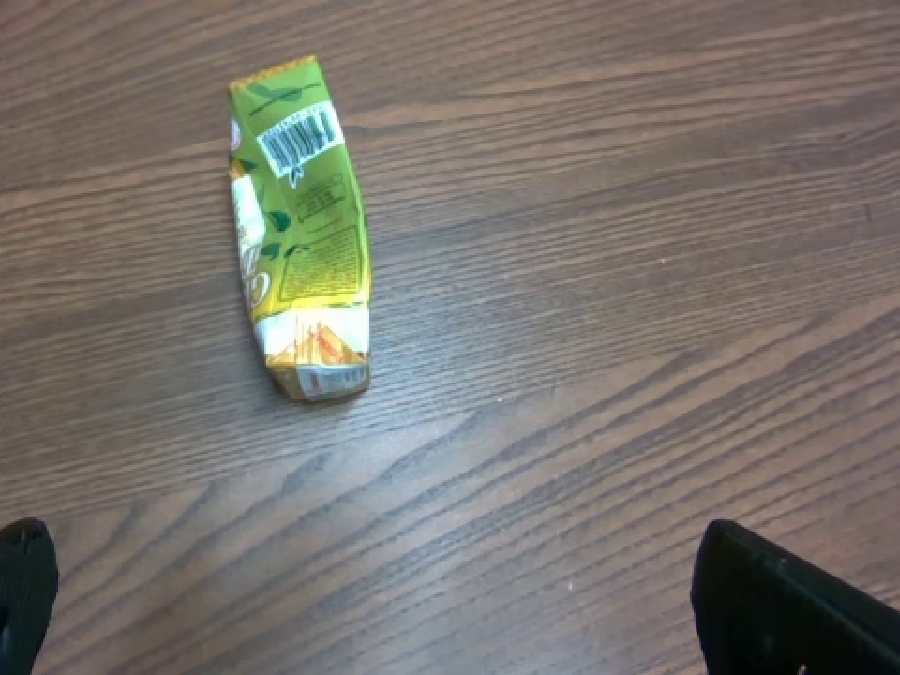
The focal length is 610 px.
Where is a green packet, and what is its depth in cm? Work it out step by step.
Position in the image: (297, 197)
Opposite edges: (281, 66), (321, 397)
Apparent size = sqrt((321 - 281)^2 + (397 - 66)^2) = 333 px
True size: about 13.5 cm
Depth = focal length * true size / apparent size = 610 * 13.5 / 333 = 24.7 cm
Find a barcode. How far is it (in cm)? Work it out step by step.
Position in the image: (306, 134)
Opposite edges: (268, 160), (336, 120)
Apparent size = sqrt((336 - 268)^2 + (160 - 120)^2) = 79 px
True size: about 3.1 cm
Depth = focal length * true size / apparent size = 610 * 3.1 / 79 = 23.9 cm
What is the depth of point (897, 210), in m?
0.313
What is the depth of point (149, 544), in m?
0.252
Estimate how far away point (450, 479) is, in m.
0.265
